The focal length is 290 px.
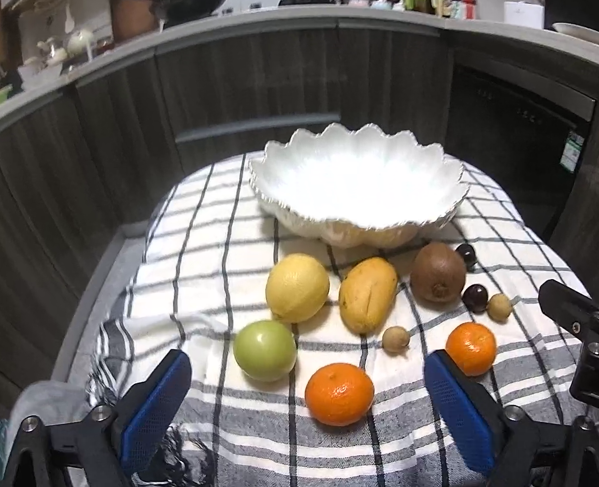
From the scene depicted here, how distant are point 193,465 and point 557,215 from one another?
77.0 cm

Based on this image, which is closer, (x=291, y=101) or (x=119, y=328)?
(x=119, y=328)

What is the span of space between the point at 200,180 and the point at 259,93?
542mm

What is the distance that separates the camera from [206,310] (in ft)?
0.921

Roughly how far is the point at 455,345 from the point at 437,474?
10.3 centimetres

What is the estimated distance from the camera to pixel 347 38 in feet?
2.525

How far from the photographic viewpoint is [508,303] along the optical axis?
231 mm

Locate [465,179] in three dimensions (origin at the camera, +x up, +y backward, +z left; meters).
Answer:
(0.120, -0.457, -0.294)

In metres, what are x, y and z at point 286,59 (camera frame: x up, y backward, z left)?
(0.596, -0.815, 0.044)

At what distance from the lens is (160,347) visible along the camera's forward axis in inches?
9.74

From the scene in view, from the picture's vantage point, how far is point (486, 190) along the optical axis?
42.6 cm

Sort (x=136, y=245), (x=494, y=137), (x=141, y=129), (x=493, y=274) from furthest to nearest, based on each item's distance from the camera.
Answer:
(x=136, y=245) → (x=141, y=129) → (x=494, y=137) → (x=493, y=274)

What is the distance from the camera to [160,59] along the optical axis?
2.475 ft

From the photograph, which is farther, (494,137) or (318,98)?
(318,98)

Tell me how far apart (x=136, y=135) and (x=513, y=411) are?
1.176 metres

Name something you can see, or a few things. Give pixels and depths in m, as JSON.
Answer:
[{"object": "lemon", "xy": [297, 286], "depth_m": 0.239}, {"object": "mango", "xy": [369, 301], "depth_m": 0.243}, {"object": "green apple", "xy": [264, 350], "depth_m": 0.197}, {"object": "empty white scalloped bowl", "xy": [359, 184], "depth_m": 0.444}, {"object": "brown kiwi", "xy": [438, 272], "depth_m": 0.244}]

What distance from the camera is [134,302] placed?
0.295 m

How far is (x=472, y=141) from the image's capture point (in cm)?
79.8
